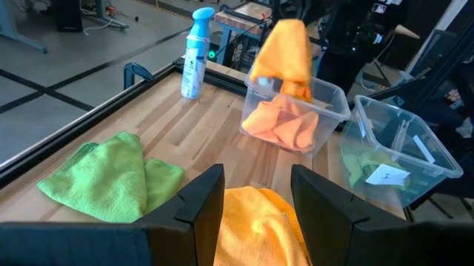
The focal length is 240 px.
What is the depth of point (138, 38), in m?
3.232
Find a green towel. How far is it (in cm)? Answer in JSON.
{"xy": [114, 187], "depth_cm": 38.7}
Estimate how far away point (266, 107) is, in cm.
56.9
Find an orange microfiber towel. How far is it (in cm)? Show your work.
Position in the image: (282, 63)
Edges: (283, 81), (302, 22)
Span in the image = sqrt((302 - 283)**2 + (81 - 22)**2) = 62 px
Actual span ~ 13.6 cm
Depth = focal length * actual span / span in the image = 240 * 13.6 / 62 = 52.6 cm
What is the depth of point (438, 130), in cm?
239.0
